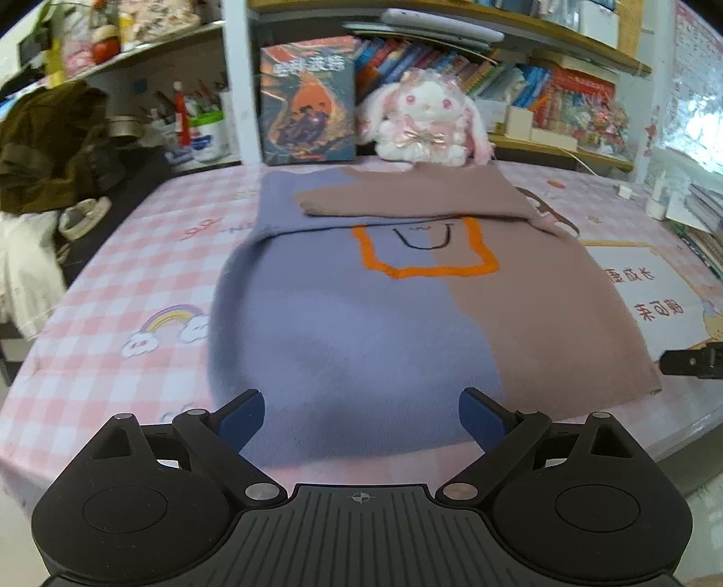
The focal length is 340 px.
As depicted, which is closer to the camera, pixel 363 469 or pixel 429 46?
pixel 363 469

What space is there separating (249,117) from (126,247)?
1.042 ft

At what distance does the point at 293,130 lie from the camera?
0.51m

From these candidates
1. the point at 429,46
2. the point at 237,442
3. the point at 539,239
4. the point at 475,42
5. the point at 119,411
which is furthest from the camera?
the point at 429,46

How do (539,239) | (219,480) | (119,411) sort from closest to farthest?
(219,480), (119,411), (539,239)

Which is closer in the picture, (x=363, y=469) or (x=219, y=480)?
(x=219, y=480)

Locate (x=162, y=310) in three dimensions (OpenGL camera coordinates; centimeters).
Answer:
(-18.6, 0.1, -27.5)

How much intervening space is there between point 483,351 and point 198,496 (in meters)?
0.21

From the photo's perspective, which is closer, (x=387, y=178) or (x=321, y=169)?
(x=387, y=178)

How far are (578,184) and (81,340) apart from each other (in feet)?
2.67

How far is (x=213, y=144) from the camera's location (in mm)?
586

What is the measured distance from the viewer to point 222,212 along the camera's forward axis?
1.370 ft

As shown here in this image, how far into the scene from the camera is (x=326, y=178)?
0.45m

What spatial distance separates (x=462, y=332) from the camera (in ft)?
0.79

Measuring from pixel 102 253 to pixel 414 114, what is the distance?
52.3 centimetres

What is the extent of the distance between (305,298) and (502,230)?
0.781 ft

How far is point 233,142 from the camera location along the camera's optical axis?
0.60 m

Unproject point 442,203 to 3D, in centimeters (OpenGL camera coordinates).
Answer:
(9.4, 12.8, -38.1)

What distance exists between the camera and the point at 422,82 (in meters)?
0.46

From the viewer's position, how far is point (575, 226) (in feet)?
1.30

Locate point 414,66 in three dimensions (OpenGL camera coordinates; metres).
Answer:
(0.102, 0.487, -0.535)

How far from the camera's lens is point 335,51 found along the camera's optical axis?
1.432 feet

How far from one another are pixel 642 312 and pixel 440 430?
0.27m
